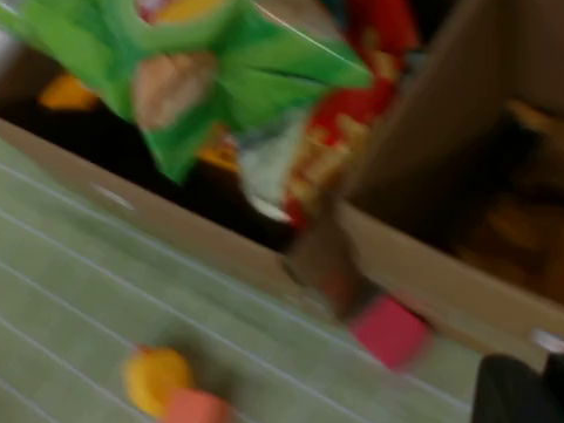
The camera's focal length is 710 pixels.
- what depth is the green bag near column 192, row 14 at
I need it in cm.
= 38.1
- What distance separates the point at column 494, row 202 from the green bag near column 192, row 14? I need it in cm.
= 24.7
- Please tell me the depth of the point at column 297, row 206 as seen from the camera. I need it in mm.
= 397
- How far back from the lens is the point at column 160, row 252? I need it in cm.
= 59.6
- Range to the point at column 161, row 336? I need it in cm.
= 56.3
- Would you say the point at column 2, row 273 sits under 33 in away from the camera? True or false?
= true
